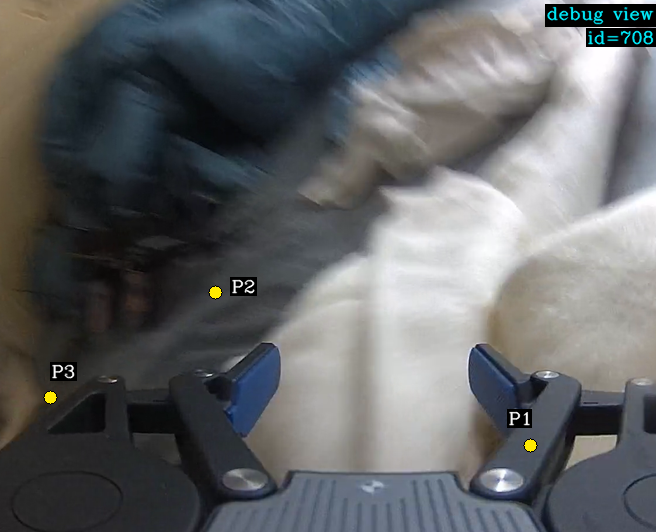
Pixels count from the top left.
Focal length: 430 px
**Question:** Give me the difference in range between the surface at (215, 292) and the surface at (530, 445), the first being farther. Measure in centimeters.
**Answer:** 44.4 centimeters

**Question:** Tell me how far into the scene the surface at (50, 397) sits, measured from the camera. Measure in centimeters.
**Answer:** 61.7 centimeters

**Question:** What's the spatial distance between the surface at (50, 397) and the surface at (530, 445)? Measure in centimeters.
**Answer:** 78.5 centimeters

